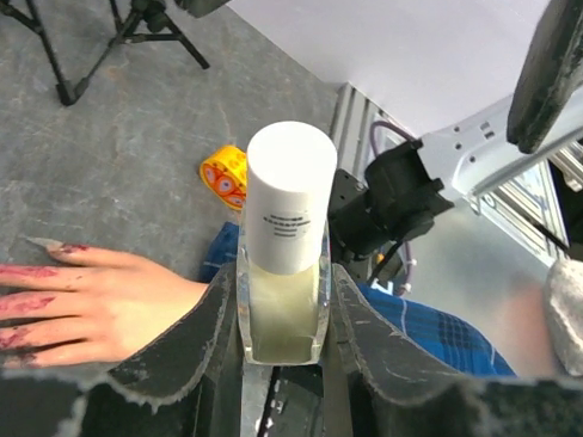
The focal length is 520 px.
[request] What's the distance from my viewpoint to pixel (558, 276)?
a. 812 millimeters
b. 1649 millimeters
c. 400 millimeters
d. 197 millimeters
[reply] a
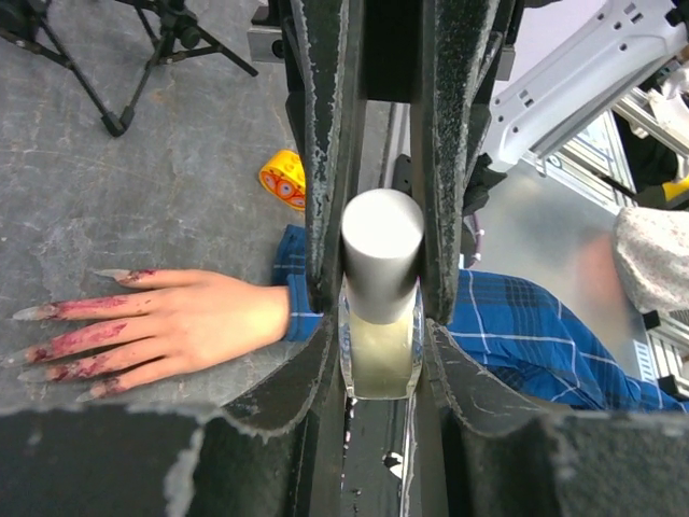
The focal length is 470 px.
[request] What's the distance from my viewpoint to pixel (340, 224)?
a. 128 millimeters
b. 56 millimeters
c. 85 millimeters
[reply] c
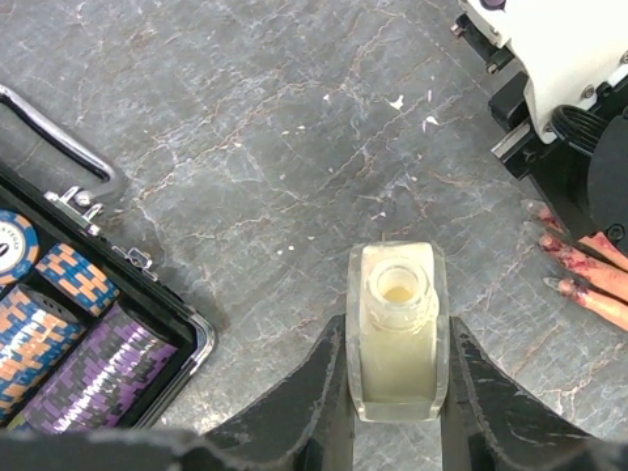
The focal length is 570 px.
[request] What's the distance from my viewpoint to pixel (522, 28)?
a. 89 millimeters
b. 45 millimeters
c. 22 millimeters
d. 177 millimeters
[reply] d
